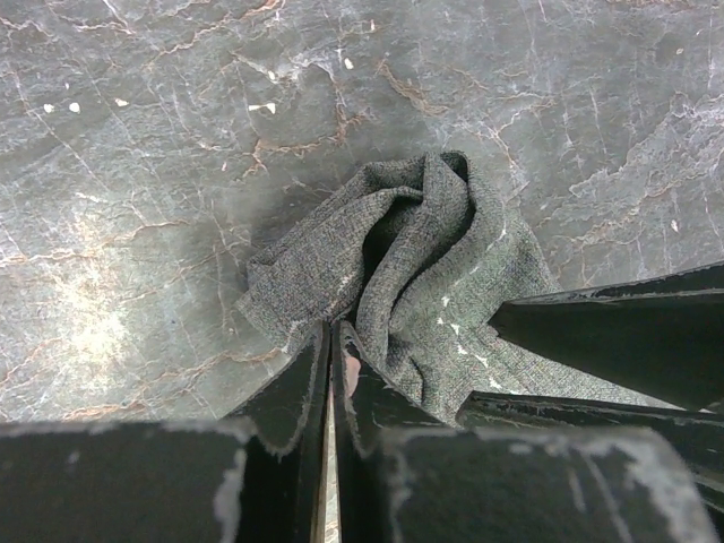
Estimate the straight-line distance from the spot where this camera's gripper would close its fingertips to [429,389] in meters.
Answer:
0.049

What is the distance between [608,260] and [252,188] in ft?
0.509

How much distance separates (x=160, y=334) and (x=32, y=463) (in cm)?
14.1

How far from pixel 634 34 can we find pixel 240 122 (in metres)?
0.165

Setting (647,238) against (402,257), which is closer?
(402,257)

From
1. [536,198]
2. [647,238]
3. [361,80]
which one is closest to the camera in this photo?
[361,80]

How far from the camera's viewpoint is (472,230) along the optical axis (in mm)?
156

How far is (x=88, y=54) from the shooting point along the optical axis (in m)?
0.144

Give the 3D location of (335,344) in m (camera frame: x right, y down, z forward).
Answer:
(-0.007, 0.018, 0.121)

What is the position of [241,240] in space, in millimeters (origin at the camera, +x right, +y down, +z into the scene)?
(-42, -11, 167)

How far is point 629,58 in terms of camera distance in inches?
8.11

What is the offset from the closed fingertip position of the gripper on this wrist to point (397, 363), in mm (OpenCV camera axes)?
(21, 11, 13)

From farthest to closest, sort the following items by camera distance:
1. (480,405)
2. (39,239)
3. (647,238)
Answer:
1. (647,238)
2. (39,239)
3. (480,405)

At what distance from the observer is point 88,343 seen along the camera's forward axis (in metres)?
0.156

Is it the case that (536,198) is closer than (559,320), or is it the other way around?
(559,320)

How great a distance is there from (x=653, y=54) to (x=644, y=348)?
15.1 cm

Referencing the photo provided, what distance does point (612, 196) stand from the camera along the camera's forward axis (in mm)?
214

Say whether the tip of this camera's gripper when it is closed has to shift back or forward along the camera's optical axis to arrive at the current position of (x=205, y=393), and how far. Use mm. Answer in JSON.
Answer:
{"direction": "forward", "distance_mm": 22}

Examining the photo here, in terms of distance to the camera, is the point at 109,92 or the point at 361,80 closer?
the point at 109,92

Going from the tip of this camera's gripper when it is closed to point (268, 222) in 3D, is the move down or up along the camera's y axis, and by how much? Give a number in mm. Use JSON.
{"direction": "up", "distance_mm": 36}

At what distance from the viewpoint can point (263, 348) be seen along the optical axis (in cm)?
17.5

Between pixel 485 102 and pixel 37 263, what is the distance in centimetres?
16.6

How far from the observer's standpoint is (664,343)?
0.117 metres

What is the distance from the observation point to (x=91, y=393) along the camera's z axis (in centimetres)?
15.9

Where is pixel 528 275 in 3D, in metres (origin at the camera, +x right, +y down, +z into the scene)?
(0.061, 0.001, 0.184)

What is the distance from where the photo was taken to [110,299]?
0.513 feet

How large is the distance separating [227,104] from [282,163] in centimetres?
2.6
